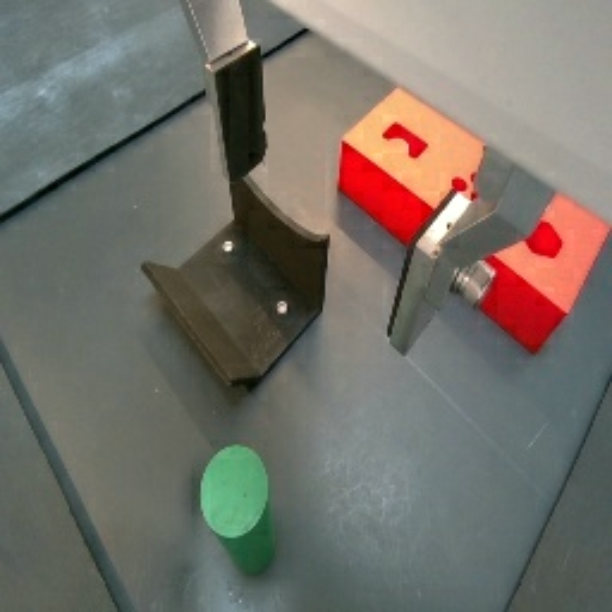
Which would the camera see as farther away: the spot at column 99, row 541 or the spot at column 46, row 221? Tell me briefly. The spot at column 46, row 221 is deeper.
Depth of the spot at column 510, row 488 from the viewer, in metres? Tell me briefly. 0.275 m.
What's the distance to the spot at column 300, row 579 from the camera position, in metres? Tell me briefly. It's 0.248 m away.
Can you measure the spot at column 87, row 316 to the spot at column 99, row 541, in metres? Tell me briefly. Best guess: 0.150 m.
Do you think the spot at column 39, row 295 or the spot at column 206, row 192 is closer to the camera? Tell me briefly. The spot at column 39, row 295 is in front.
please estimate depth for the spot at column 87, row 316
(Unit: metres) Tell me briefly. Looks like 0.336 m.
